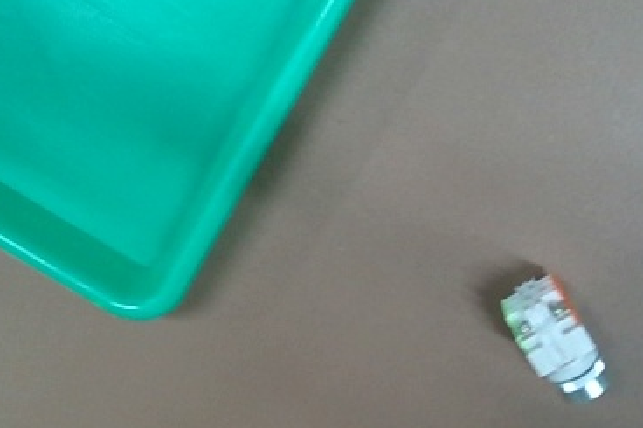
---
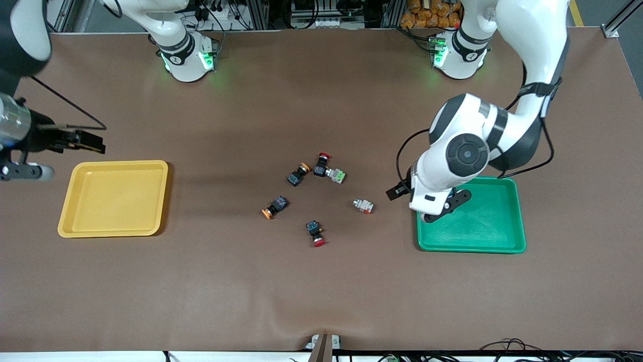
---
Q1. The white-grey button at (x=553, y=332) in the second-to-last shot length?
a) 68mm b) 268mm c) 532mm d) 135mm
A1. a) 68mm

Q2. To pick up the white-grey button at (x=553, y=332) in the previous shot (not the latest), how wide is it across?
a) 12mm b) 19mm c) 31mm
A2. c) 31mm

